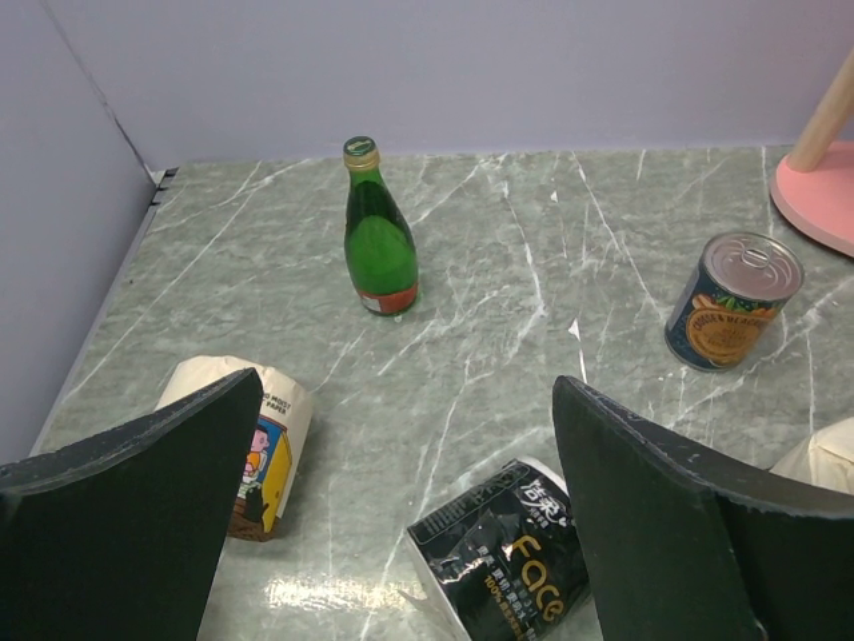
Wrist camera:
Input: Should someone push the tin can seen at (745,277) leftward, as the camera sees it, to bring it within the gripper's reach?
A: no
B: yes
Output: B
Input: In a photo editor, should I drag the green bottle seen at (378,239) right or left to bring it horizontally closer to the tin can seen at (745,277)?
A: right
B: left
Output: A
